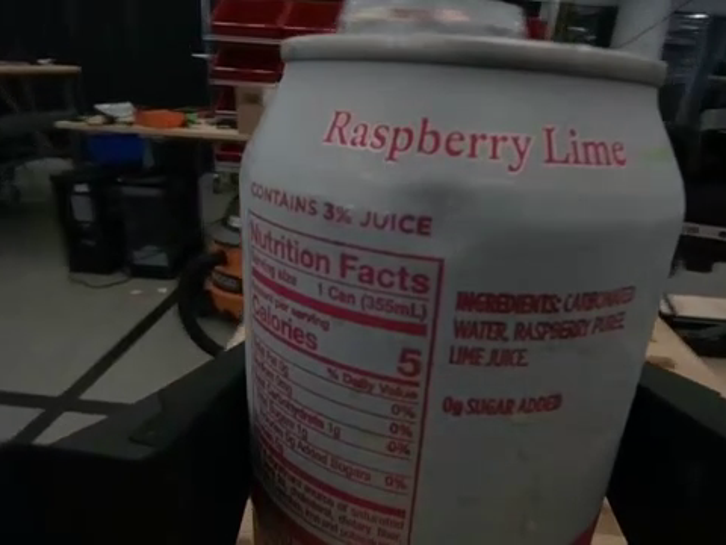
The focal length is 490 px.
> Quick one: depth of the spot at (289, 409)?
about 0.066 m
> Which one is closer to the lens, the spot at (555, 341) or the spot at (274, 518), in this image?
the spot at (555, 341)
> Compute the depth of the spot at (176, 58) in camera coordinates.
about 3.604 m
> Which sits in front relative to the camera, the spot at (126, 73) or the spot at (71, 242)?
the spot at (71, 242)
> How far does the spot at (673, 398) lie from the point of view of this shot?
about 0.073 m
